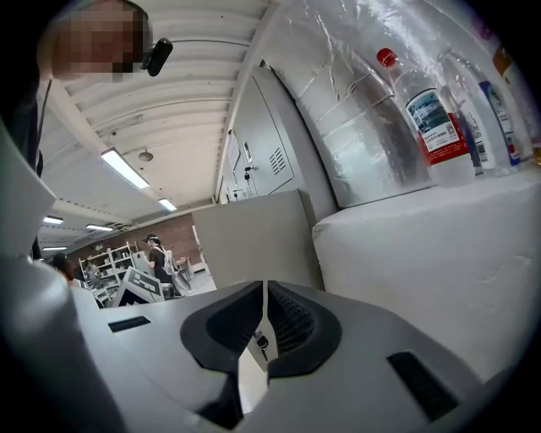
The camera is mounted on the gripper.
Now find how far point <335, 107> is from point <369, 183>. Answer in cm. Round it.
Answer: 19 centimetres.
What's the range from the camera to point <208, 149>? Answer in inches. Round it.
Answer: 84 inches.
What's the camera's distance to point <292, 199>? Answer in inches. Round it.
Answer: 12 inches.
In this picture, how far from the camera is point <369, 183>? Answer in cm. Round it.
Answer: 22 centimetres.
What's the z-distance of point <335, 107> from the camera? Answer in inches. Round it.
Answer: 9 inches.
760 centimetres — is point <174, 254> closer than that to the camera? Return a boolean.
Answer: True
